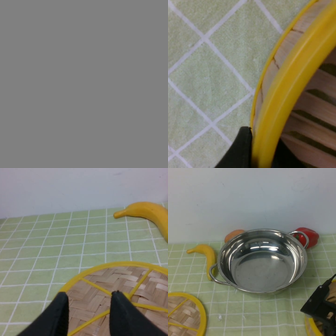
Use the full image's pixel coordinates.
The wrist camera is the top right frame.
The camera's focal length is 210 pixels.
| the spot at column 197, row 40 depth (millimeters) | 139 |
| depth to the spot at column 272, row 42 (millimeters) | 137 |
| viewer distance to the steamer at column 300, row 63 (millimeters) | 67 |
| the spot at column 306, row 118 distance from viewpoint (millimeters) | 130 |
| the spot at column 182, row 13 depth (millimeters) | 134 |
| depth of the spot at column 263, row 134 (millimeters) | 77 |
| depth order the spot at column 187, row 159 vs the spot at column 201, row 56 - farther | spot at column 187, row 159 |
